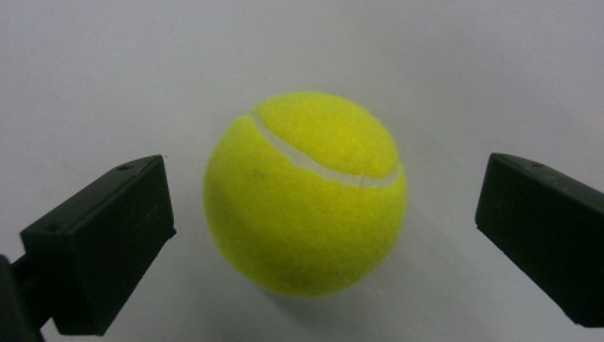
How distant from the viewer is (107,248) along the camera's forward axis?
63 millimetres

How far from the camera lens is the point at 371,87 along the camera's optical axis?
147 millimetres

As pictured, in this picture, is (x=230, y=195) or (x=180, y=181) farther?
(x=180, y=181)

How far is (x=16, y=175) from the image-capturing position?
139 mm

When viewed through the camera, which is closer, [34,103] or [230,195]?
[230,195]

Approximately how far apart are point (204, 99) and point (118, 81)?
4.1 cm

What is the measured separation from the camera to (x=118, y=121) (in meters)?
0.14

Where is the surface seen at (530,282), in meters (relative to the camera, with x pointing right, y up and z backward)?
(0.104, -0.051, -0.139)

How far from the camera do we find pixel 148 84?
0.14m

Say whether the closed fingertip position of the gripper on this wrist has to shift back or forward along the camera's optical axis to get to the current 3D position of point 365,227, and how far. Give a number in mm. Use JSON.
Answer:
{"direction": "back", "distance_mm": 29}

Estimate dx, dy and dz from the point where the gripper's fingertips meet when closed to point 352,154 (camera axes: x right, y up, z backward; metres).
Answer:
(0.005, 0.011, 0.031)

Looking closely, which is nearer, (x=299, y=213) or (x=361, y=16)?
(x=299, y=213)

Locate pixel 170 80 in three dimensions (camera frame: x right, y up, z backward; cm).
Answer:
(-6.1, 4.2, -14.5)

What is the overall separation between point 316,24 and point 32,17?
135 mm

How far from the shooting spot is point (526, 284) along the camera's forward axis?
0.457ft

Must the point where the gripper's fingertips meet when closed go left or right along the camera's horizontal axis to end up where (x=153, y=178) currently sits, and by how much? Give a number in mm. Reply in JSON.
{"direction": "left", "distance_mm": 48}

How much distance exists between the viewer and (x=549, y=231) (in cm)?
6.9

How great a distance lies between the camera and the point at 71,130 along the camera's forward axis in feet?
0.46

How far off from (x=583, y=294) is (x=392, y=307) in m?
0.08

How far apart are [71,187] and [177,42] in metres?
0.08

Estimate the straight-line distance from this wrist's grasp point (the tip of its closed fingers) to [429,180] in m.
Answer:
0.06

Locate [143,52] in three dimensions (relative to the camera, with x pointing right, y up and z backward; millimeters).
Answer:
(-75, 56, -146)

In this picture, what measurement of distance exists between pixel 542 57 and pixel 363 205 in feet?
0.45

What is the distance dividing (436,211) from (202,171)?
0.11 m

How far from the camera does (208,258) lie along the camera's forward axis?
138 mm
